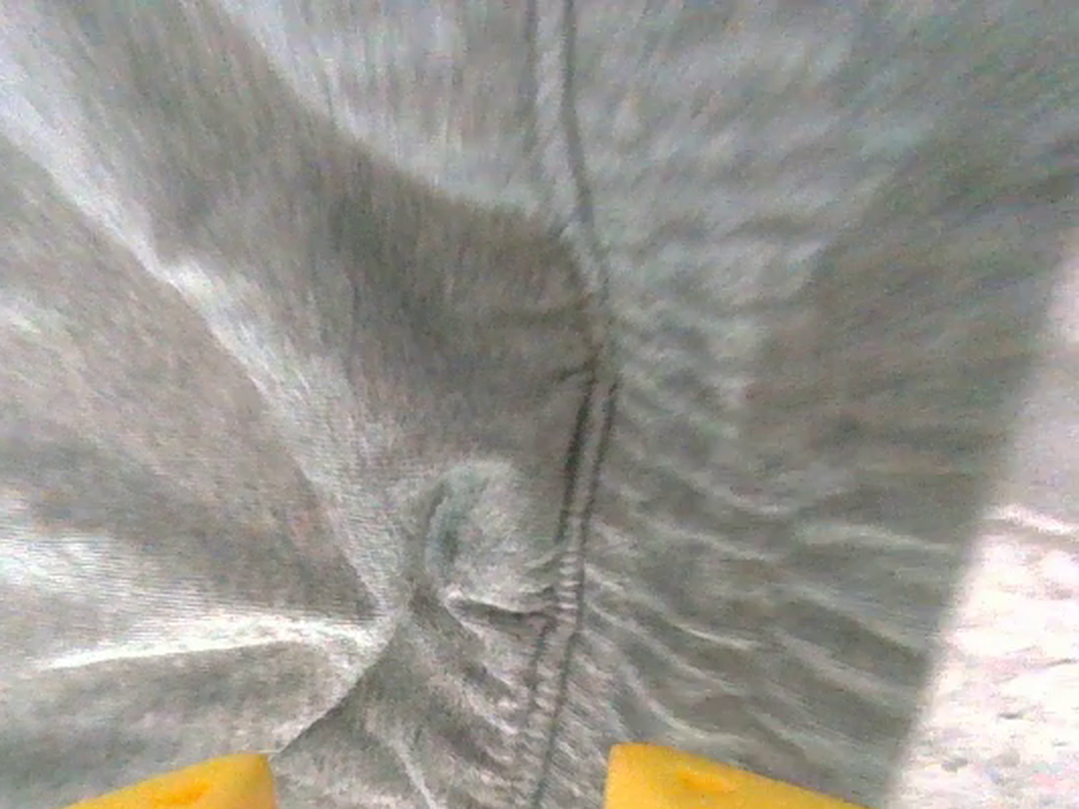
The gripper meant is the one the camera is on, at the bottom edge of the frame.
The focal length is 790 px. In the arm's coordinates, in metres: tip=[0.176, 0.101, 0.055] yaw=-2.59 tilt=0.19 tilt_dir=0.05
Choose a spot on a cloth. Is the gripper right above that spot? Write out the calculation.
Cloth: pixel (187, 305)
Going straight down, the gripper lands at: (484, 596)
Offset right in the image ≈ -0.048 m
Offset up in the image ≈ 0.050 m
Image right, in the arm's axes = (cos(yaw), sin(yaw)) = (cos(-2.59), sin(-2.59)) = (-0.852, -0.524)
Image up, in the arm's axes = (-sin(yaw), cos(yaw)) = (0.524, -0.852)
Move = offset right × image right + offset up × image up = -0.048 × (-0.852, -0.524) + 0.050 × (0.524, -0.852) = (0.067, -0.017) m
Goal = tip + move = (0.176, 0.101) + (0.067, -0.017) = (0.243, 0.084) m
Length of the move = √(0.067² + (-0.017)²) = 0.069 m
Lined up (within 0.02 m)? 0.069 ≥ 0.02, so no
